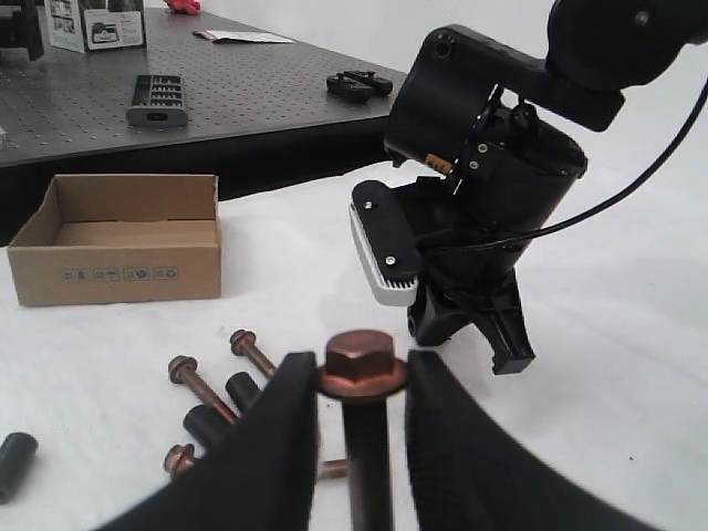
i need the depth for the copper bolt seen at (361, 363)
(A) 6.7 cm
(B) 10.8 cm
B
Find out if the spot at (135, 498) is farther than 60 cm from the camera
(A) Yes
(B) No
B
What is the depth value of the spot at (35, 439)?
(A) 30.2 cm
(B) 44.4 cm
A
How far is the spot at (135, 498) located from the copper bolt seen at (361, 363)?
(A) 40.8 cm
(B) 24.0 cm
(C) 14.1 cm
B
